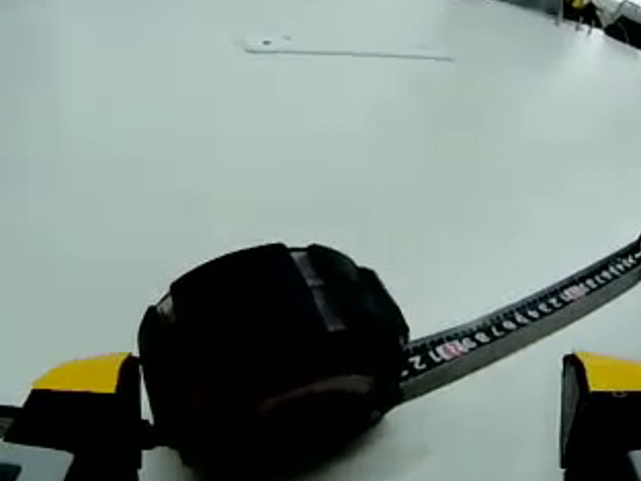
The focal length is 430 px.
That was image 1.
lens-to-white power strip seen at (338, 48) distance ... 51.3 centimetres
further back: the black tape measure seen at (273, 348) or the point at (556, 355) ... the point at (556, 355)
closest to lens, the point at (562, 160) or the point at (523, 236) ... the point at (523, 236)
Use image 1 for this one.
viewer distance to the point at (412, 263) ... 25.8 centimetres
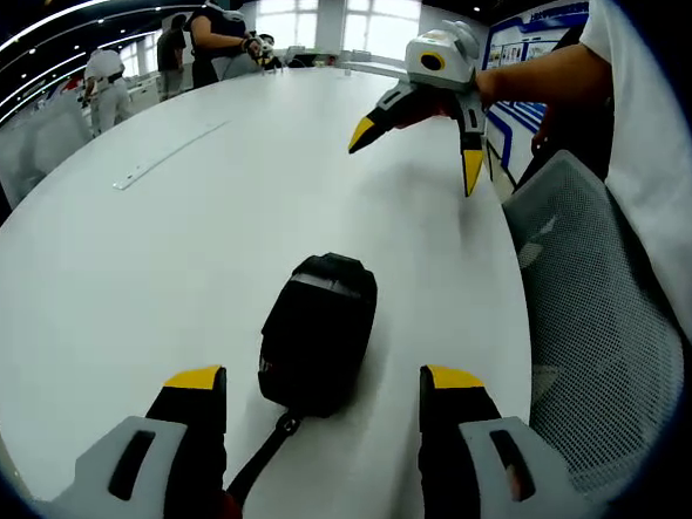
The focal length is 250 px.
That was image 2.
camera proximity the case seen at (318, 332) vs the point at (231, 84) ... the case seen at (318, 332)
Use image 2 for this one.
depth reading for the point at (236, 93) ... 71.3 centimetres
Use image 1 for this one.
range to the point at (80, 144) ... 28.3 centimetres
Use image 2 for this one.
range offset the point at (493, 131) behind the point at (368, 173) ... 224.0 centimetres
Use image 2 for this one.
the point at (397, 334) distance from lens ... 19.1 centimetres
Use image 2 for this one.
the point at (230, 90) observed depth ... 75.2 centimetres
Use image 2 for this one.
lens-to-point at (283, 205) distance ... 28.0 centimetres
